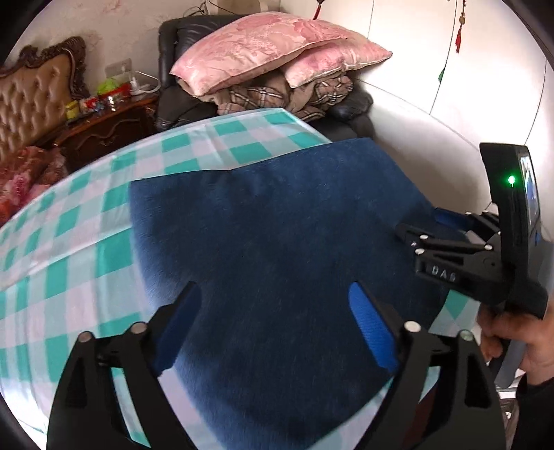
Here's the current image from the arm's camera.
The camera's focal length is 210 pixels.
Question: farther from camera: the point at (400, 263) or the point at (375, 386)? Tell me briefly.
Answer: Looks like the point at (400, 263).

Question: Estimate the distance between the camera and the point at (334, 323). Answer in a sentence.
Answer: Its depth is about 13.3 centimeters.

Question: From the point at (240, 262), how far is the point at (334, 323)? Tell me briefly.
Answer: ~8.3 centimeters

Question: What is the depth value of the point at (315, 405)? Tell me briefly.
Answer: 9.2 centimeters.

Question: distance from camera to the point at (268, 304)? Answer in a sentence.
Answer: It's 14.1 centimeters away.

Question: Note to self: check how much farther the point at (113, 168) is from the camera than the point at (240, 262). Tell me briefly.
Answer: Approximately 15.2 centimeters.

